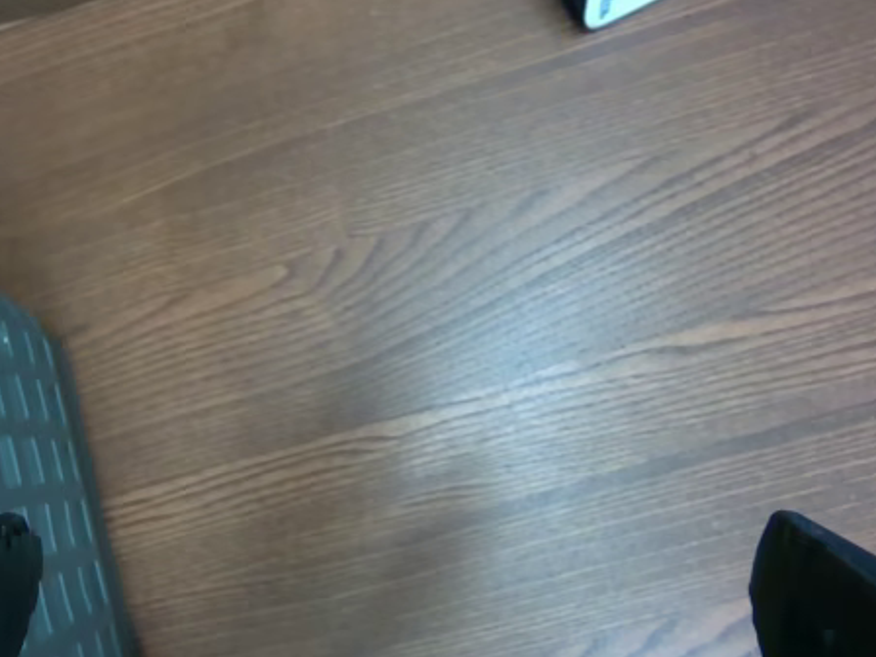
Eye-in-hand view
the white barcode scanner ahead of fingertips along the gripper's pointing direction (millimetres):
406
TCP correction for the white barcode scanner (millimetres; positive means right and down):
(151, -80)
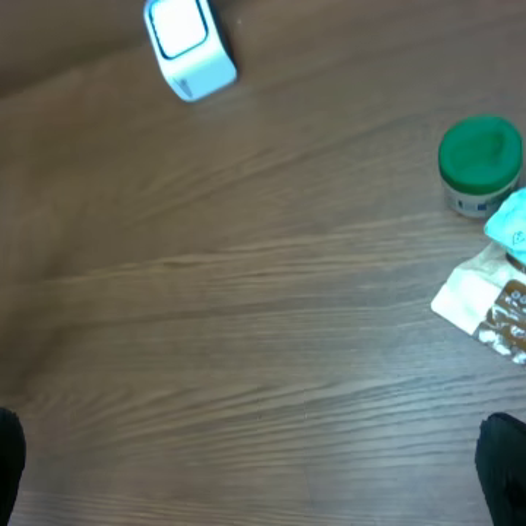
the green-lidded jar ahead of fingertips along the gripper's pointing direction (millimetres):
327
